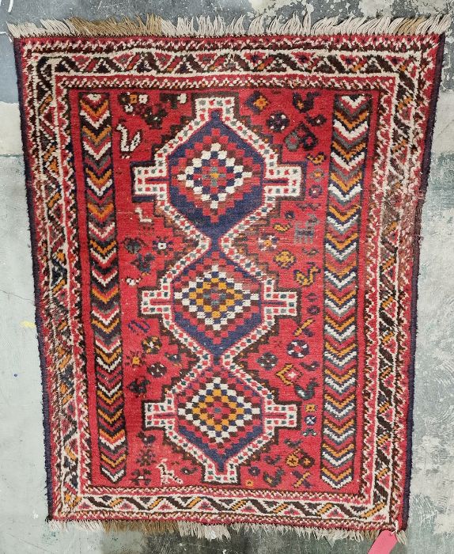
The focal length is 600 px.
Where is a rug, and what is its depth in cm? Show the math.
Position in the image: (228, 265)
Opposite edges: (220, 20), (224, 534)
Apparent size = √((224 − 220)² + (534 − 20)²) = 514 px
Physical size ≈ 156.0 cm
Depth = focal length × physical size ÷ apparent size = 600 × 156.0 ÷ 514 = 182.1 cm
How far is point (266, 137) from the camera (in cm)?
175.9
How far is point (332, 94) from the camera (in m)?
1.731
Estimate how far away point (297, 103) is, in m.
1.739
